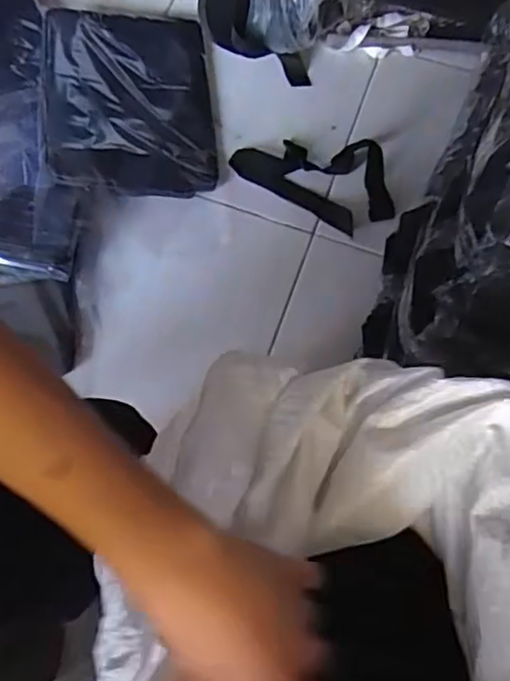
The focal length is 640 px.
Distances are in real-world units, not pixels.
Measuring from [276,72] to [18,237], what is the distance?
1.708 feet

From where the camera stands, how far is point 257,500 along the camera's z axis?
0.450 metres

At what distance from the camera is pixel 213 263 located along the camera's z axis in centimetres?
100.6

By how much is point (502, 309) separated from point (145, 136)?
0.633 metres

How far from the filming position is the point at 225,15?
3.226 feet

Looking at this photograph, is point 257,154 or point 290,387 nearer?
point 290,387

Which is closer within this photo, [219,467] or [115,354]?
[219,467]

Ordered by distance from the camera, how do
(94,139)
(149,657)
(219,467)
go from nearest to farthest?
(149,657), (219,467), (94,139)

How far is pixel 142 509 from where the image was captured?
329 mm

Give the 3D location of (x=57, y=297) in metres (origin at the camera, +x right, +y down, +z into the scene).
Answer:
(-0.286, -0.064, 0.911)

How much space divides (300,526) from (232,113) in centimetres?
90.6

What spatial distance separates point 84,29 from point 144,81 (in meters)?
0.135

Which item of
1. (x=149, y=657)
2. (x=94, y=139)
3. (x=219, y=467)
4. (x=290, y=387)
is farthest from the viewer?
(x=94, y=139)

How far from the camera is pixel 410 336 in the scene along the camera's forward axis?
69.2cm

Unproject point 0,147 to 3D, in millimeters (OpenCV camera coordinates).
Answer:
(-388, -293, 930)

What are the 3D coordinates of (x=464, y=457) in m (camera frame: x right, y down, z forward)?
(0.143, 0.078, 0.459)

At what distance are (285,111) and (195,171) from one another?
259mm

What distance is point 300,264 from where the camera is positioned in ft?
3.312

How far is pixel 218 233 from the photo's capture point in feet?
3.304

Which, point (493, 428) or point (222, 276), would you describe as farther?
point (222, 276)

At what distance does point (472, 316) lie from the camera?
0.630 metres

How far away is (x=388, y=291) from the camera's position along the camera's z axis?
2.800ft

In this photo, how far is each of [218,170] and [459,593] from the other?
0.747 meters
